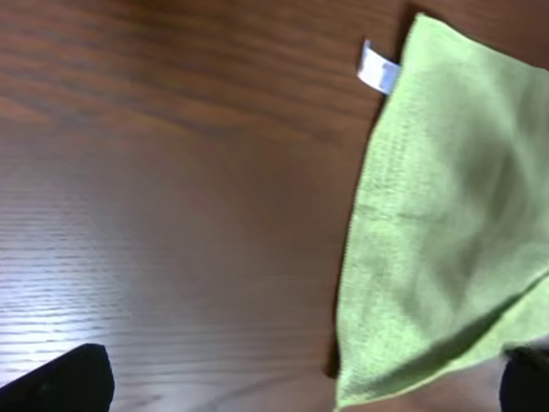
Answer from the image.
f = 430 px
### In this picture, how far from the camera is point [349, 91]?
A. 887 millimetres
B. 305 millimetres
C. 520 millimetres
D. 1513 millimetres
B

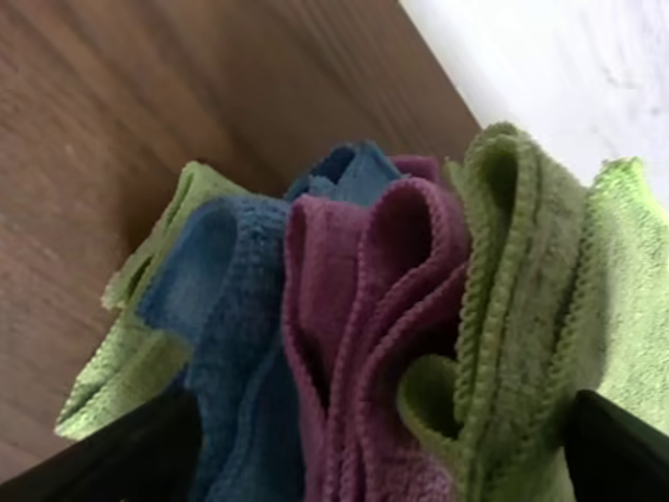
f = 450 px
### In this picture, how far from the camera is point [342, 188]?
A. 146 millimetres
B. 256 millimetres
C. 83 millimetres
A

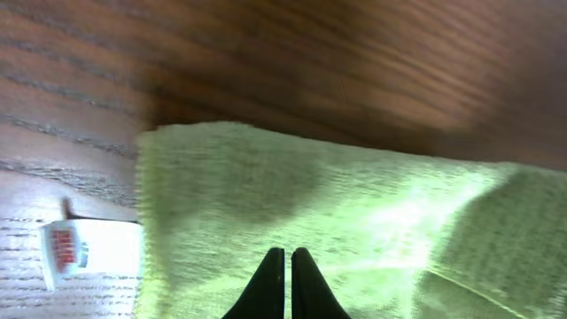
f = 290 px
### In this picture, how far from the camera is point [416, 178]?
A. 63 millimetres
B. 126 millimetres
B

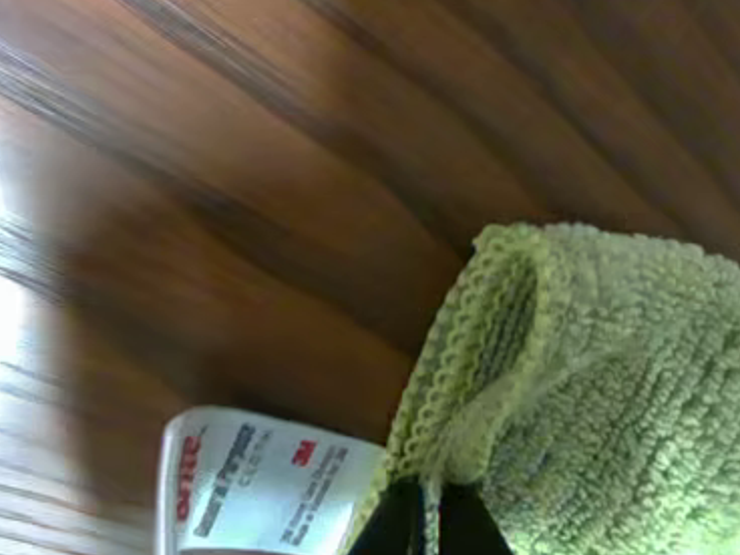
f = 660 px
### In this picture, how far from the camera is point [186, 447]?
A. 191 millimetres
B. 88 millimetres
B

